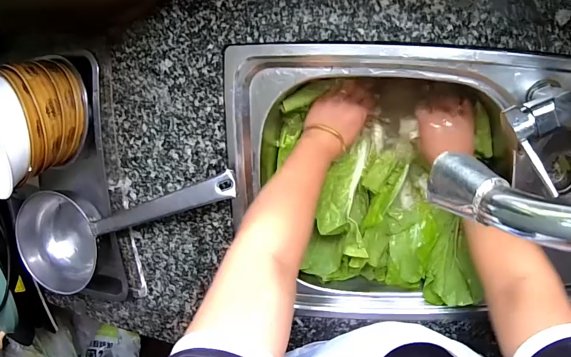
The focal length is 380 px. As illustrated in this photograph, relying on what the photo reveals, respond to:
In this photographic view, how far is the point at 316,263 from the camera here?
1.747 feet

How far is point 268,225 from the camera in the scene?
1.185ft

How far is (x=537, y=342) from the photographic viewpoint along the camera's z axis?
25.2 centimetres

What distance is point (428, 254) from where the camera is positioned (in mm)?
507

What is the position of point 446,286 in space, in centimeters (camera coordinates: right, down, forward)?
(21.4, 15.4, 47.3)

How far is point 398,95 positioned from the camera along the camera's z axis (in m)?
0.528

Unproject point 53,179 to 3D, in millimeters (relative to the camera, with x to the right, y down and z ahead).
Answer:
(-427, 13, 593)

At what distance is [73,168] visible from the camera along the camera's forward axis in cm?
58.3

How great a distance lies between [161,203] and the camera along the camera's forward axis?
473 millimetres

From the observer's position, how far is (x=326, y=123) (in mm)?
514

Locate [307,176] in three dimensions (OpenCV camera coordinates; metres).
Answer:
(0.026, -0.002, 0.447)

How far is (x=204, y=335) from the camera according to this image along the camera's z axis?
0.938 feet
